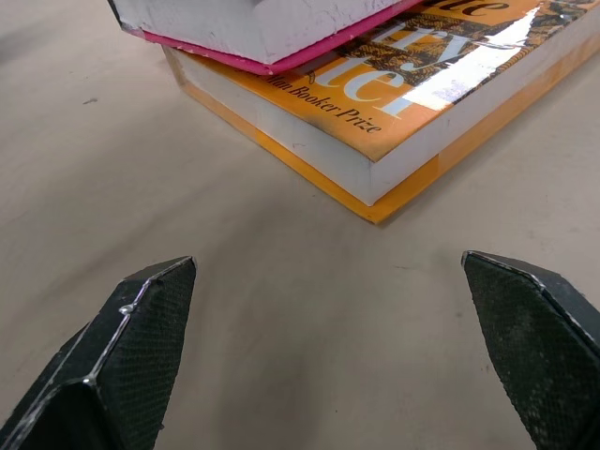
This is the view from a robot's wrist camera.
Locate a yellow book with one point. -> (394, 103)
